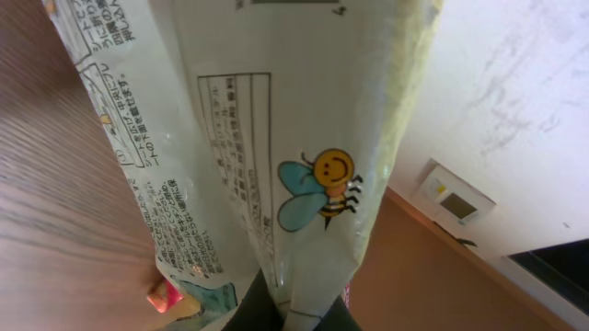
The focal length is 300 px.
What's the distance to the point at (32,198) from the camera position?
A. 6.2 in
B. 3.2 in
A
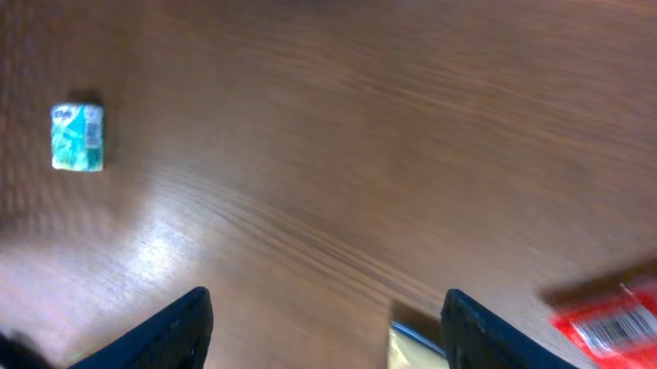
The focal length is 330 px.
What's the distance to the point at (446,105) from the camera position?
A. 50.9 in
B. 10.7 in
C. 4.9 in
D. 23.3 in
B
